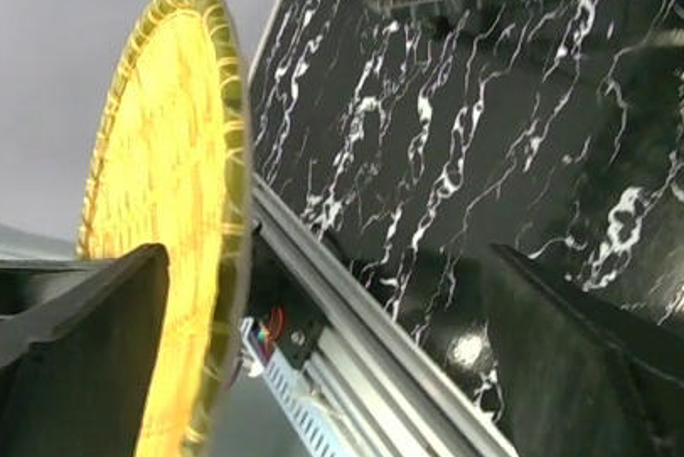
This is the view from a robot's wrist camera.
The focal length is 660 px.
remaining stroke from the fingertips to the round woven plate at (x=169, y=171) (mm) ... 64
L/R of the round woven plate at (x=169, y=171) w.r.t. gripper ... left
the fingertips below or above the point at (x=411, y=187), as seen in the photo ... below
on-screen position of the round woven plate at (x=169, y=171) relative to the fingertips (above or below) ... above
